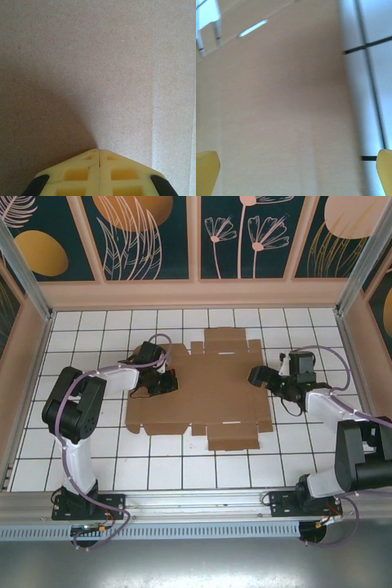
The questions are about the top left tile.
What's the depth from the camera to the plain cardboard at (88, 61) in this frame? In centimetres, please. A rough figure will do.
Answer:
It's roughly 9cm from the lens.
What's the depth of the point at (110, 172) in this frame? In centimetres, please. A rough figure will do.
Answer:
It's roughly 7cm from the lens.
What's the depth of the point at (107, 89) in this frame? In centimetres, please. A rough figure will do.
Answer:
It's roughly 10cm from the lens.
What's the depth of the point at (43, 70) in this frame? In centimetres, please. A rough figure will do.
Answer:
It's roughly 8cm from the lens.
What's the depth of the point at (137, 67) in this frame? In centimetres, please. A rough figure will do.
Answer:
It's roughly 11cm from the lens.
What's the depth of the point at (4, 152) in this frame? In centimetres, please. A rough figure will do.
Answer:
It's roughly 7cm from the lens.
